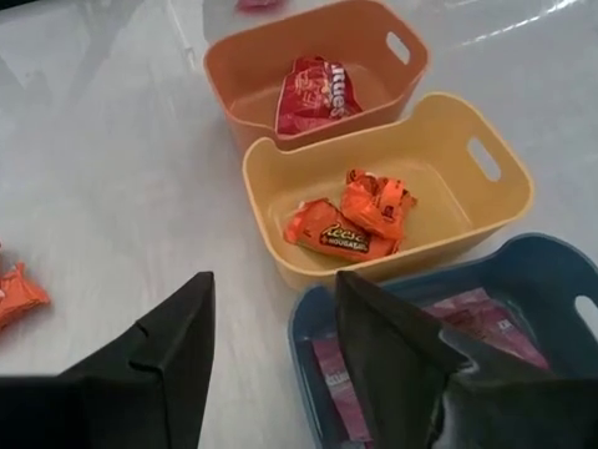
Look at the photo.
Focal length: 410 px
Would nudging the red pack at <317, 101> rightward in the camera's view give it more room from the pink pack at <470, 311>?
No.
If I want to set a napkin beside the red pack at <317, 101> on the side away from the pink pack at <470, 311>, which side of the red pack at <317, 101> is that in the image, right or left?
Left.
